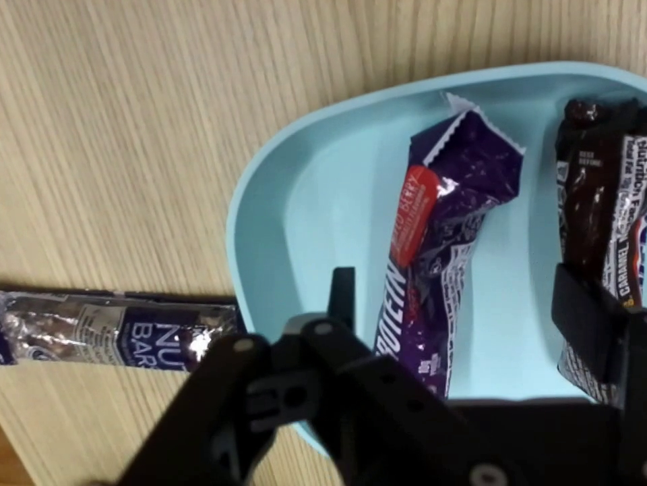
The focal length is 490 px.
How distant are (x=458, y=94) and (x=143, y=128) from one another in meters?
0.14

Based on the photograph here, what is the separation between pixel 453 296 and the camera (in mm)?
201

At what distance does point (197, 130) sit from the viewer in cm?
22.6

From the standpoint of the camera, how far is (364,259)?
23.1cm

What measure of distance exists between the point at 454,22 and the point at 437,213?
0.240ft

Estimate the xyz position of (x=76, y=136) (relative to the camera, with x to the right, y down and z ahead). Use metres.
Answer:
(-0.115, -0.050, 0.243)

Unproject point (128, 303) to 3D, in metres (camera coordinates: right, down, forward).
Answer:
(-0.103, 0.032, 0.273)

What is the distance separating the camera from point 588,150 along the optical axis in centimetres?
16.3

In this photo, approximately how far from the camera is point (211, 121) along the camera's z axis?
0.22 metres

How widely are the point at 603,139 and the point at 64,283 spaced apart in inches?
10.67

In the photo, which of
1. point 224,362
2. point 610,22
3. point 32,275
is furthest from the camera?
point 32,275

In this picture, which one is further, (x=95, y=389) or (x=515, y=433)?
(x=95, y=389)

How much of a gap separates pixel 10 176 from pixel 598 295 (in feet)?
0.89

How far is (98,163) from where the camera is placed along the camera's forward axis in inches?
9.68

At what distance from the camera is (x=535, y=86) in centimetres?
17.7

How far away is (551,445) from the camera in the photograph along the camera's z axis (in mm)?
84

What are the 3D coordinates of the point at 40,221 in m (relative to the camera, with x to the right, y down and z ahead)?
(-0.145, -0.011, 0.269)

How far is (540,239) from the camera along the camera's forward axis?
206mm

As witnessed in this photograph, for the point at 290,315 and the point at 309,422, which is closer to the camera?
the point at 309,422

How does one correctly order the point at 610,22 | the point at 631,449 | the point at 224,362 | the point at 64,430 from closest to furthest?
the point at 631,449 → the point at 224,362 → the point at 610,22 → the point at 64,430

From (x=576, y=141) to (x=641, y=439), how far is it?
12.2 centimetres

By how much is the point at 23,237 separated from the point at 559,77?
26.9 centimetres

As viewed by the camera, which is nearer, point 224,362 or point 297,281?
point 224,362
